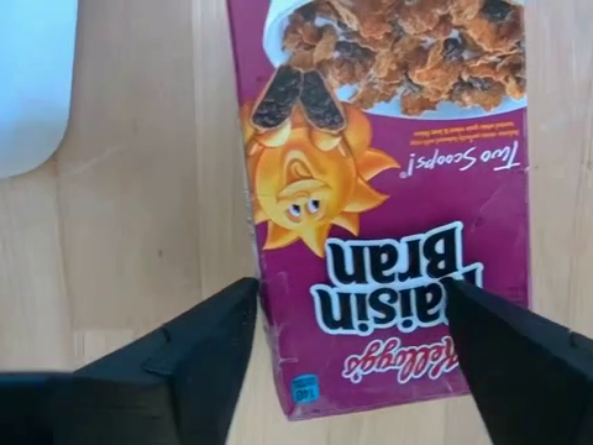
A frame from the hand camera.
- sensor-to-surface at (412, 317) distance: 4.0 inches.
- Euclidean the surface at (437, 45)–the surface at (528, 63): 2.7 inches.
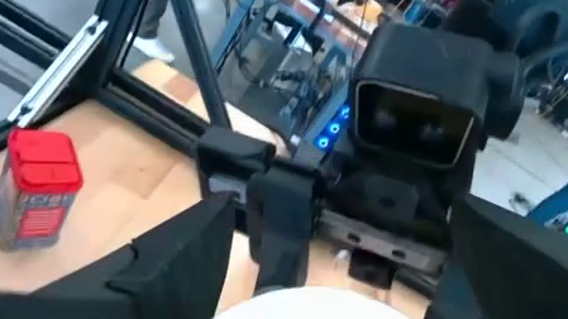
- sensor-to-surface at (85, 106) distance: 20.8 inches.
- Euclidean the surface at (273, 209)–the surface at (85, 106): 17.6 inches.
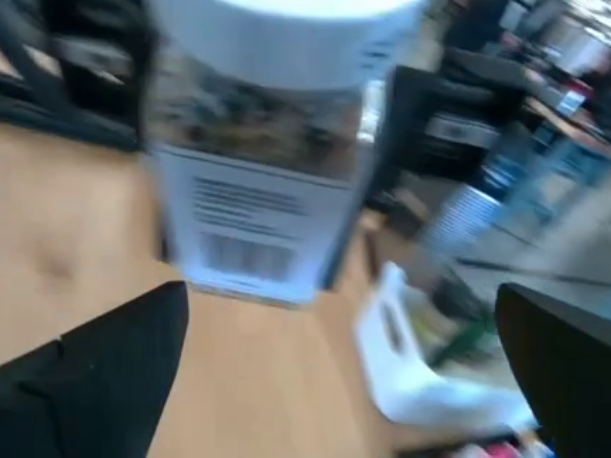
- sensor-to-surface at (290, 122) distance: 3.4 inches.
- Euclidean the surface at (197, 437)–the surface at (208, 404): 1.1 inches.
